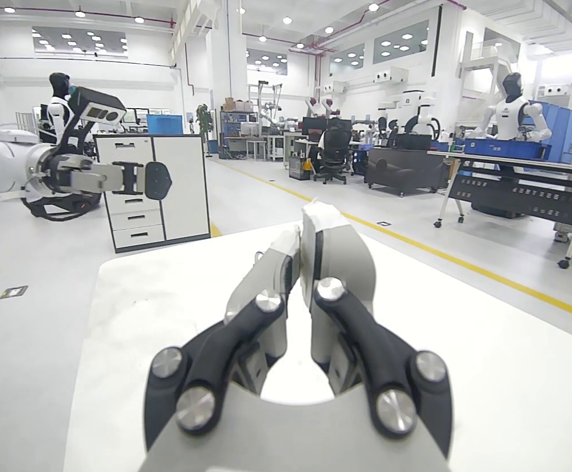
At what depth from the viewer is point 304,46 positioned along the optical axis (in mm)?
7002

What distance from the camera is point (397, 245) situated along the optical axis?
8.174 ft

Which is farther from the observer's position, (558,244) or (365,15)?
(365,15)

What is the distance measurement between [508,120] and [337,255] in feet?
13.326

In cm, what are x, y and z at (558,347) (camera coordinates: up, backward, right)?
(-14.9, -33.9, 36.4)

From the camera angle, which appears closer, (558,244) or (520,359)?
(520,359)

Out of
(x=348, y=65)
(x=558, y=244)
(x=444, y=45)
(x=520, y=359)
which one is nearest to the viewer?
(x=520, y=359)

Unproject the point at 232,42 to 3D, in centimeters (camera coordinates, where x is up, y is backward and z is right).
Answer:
(365.4, -489.9, -100.8)

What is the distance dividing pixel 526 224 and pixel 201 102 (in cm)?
709.2

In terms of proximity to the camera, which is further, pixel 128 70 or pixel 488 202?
pixel 128 70

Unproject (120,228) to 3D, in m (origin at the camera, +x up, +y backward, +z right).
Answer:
(0.060, -2.338, -1.450)

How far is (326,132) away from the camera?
4.902 meters

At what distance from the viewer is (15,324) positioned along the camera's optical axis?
1.490m

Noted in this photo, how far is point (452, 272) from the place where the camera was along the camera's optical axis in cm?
199.6

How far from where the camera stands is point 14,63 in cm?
557.8

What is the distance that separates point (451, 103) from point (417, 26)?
1978 millimetres

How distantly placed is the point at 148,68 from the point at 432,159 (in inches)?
280.98

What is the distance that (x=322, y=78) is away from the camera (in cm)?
734.3

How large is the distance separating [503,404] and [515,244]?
2.940m

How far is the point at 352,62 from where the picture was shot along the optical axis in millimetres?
6988

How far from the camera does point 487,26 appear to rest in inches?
217.91

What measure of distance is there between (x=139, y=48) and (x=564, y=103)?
1001.2cm

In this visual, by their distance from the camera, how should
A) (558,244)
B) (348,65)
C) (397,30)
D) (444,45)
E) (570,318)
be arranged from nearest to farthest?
1. (570,318)
2. (558,244)
3. (444,45)
4. (397,30)
5. (348,65)
